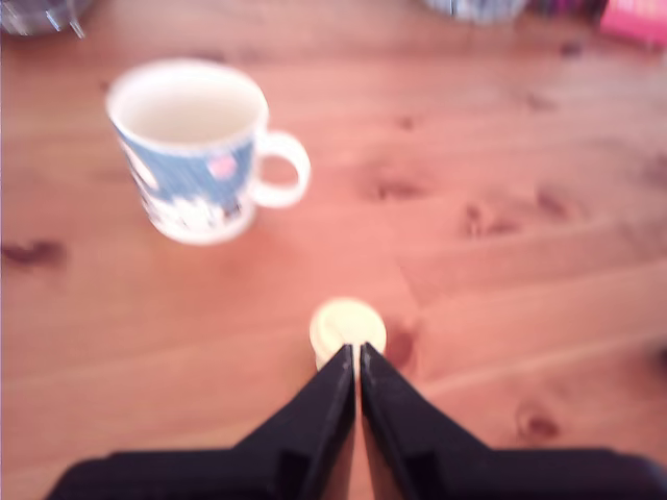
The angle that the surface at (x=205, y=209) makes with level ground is 84°.
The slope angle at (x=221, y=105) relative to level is 77°.
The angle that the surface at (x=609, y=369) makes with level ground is 0°.
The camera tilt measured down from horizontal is 50°.
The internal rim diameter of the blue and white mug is 77 millimeters.
